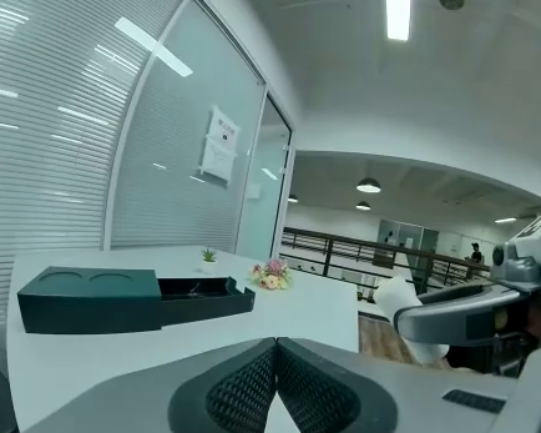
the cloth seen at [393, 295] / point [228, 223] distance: 157 centimetres
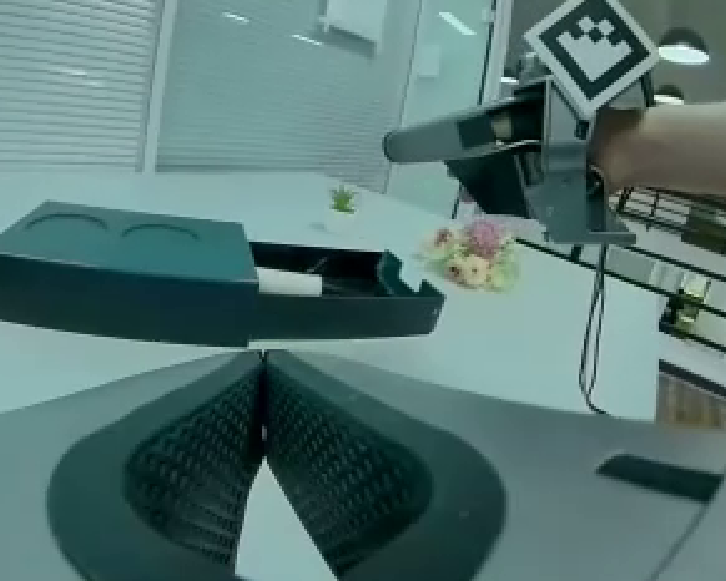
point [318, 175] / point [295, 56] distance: 41 centimetres
